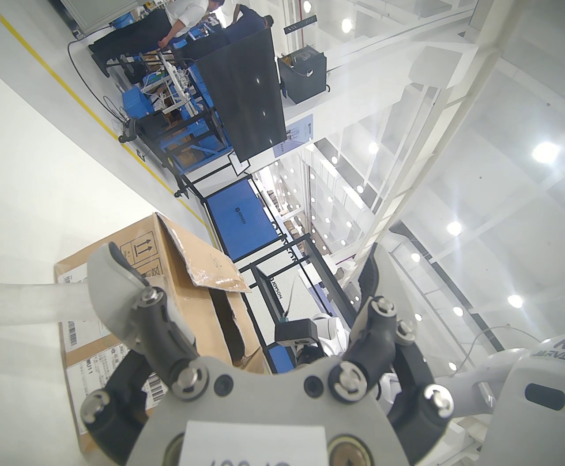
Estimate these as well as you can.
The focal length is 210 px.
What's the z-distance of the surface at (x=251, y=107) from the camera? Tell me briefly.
Roughly 8.5 feet from the viewpoint.
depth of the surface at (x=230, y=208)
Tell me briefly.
That's 13.2 feet.
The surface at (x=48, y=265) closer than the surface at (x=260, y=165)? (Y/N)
Y
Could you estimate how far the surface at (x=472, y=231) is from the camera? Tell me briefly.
Roughly 22.5 feet from the viewpoint.
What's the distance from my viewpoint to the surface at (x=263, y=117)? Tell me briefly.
It's roughly 9.1 feet from the lens.
